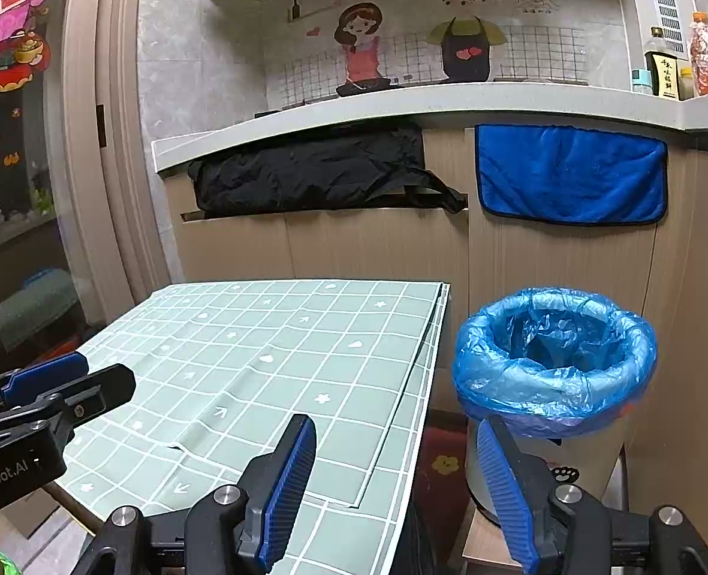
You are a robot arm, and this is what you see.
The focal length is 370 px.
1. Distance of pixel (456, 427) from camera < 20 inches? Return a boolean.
False
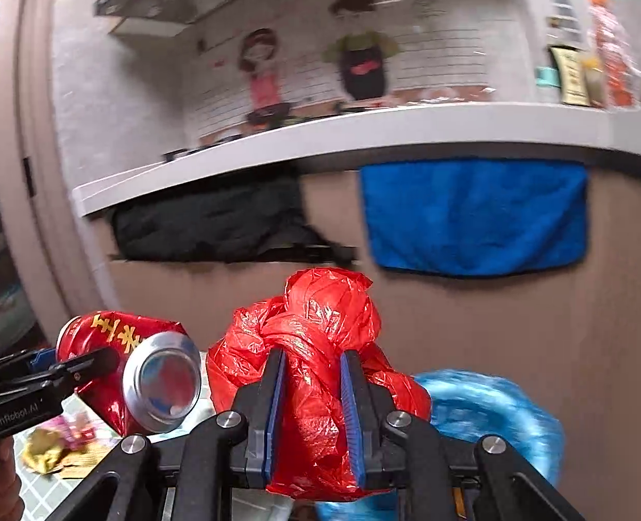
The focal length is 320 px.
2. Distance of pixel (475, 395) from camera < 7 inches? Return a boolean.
False
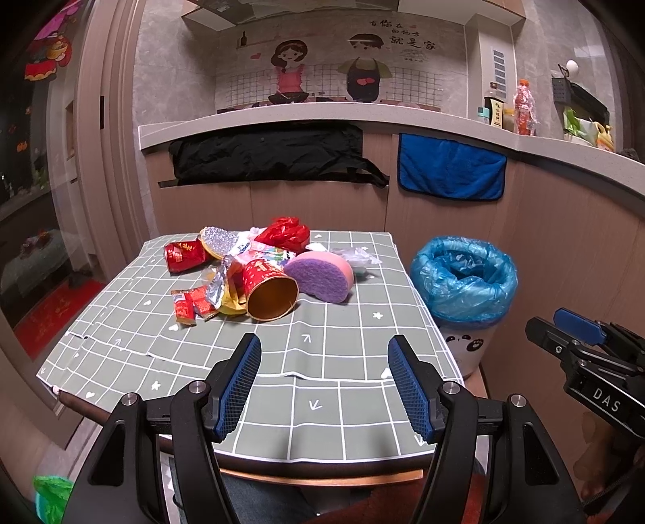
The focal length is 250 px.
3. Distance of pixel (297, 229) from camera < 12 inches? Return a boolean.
False
